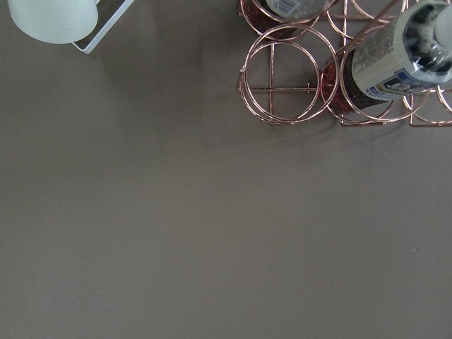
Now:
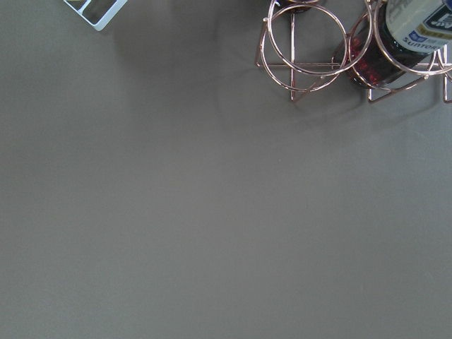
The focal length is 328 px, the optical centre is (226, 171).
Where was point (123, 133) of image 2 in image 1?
[114, 152]
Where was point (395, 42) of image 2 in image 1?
[359, 90]
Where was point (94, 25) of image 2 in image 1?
[82, 50]
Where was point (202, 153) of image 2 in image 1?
[187, 170]
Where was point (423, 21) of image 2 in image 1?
[381, 82]
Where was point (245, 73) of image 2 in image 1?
[227, 96]
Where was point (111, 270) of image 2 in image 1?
[108, 273]
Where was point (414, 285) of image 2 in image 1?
[372, 285]
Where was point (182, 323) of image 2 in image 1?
[171, 317]
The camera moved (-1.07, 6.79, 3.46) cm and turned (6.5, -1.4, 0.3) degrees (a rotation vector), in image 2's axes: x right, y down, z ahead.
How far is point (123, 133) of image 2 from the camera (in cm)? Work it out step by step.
Same point in image 1: (114, 152)
Lens distortion: small
Corrected for the turn = (114, 152) rotated by (-6.5, 1.4, -0.3) degrees = (123, 190)
Shift in y = 190 - 133 = 57 px
Pixels from centre = 190 - 171 = 19 px
Depth = (focal length * move down - pixels from centre * move ahead) / shift = (328 * 6.79 - 19 * 3.46) / 57 = (2227.12 - 65.74) / 57 = 2161.38 / 57 = 37.9 cm
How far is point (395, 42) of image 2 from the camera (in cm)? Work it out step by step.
Same point in image 1: (359, 90)
Lens distortion: small
Corrected for the turn = (359, 90) rotated by (-6.5, 1.4, -0.3) degrees = (365, 127)
Shift in y = 127 - 42 = 85 px
Pixels from centre = 127 - 171 = -44 px
Depth = (focal length * move down - pixels from centre * move ahead) / shift = (328 * 6.79 - (-44) * 3.46) / 85 = (2227.12 - (-152.24)) / 85 = 2379.36 / 85 = 28.0 cm
